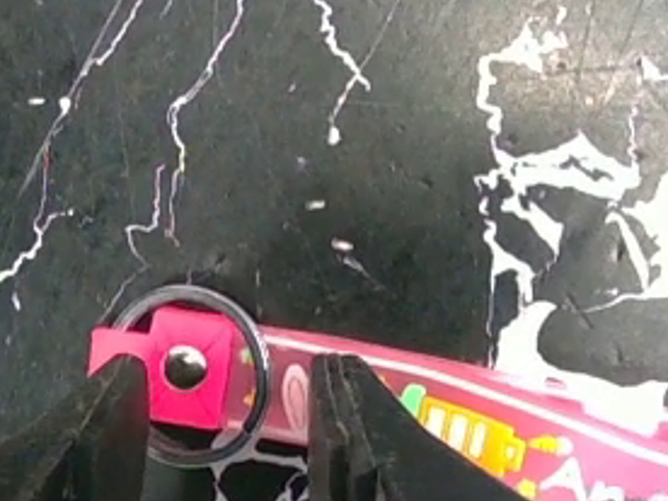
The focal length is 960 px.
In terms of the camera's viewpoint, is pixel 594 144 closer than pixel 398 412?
No

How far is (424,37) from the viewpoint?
150 mm

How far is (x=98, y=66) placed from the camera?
0.161 m

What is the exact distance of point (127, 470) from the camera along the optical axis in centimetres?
10.5

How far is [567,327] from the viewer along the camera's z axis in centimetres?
14.9

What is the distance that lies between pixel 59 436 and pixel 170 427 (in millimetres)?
62

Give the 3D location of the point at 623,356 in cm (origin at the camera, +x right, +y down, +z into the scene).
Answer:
(4.4, 1.6, 14.8)

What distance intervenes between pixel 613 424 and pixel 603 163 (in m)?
0.040

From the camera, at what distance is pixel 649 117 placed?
145 mm

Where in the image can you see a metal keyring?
(189, 296)

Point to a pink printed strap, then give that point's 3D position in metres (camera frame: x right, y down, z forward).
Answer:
(591, 444), at (0.038, 0.028, 0.141)

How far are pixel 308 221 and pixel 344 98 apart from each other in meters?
0.021

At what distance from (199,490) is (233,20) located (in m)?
0.080

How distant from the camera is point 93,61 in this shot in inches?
6.34

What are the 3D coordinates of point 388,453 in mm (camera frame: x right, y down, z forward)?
(6, 21, 99)

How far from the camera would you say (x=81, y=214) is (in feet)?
0.537

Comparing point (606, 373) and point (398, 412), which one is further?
point (606, 373)

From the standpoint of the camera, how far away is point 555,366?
0.493ft
